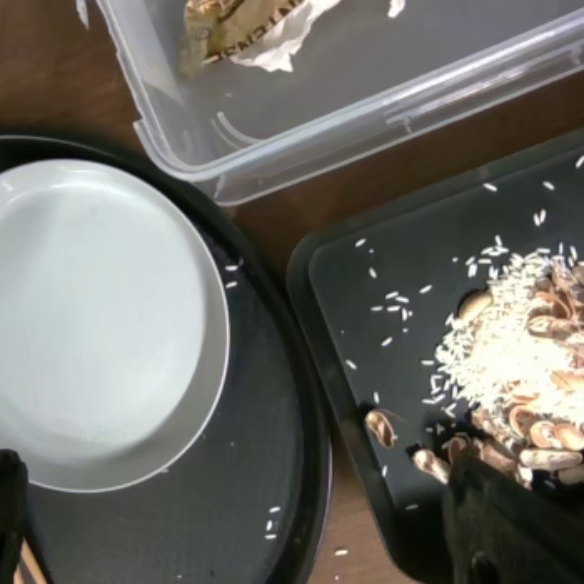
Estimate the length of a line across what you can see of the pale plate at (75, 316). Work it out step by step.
Physical size: about 19.0 cm
Edge pixels: (72, 161), (72, 491)
Size in the image = 491 - 161 = 330 px
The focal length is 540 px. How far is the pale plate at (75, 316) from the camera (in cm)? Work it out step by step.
Distance = focal length * physical size / size in the image = 540 * 19.0 / 330 = 31.1 cm
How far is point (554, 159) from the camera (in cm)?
27.1
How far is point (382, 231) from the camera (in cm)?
28.8
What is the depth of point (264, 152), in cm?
19.5
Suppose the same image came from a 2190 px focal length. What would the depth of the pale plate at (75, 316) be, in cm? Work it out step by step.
Distance = focal length * physical size / size in the image = 2190 * 19.0 / 330 = 126.1 cm
